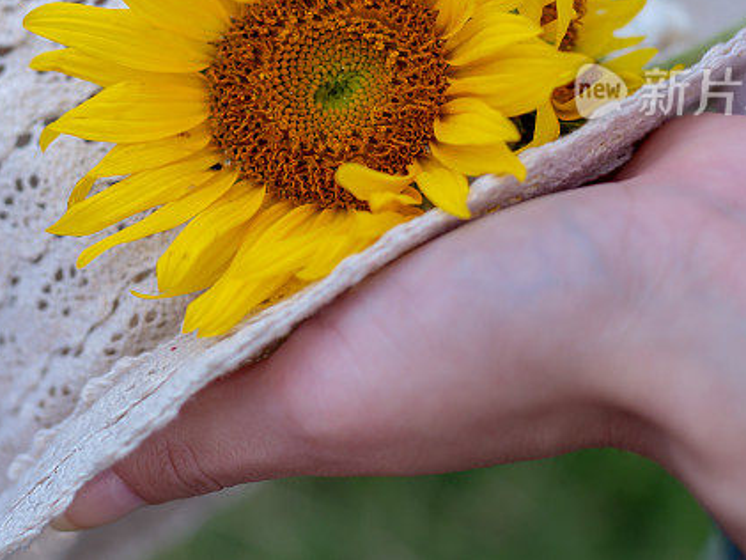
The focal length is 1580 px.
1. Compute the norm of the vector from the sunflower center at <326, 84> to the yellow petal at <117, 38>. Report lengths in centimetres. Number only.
5.0
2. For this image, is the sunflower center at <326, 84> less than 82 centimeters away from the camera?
Yes
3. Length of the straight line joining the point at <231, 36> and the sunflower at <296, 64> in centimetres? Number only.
1.7
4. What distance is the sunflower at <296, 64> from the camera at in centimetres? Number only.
36.8
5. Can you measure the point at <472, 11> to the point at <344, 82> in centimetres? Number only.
3.6
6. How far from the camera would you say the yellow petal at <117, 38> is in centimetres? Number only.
36.3
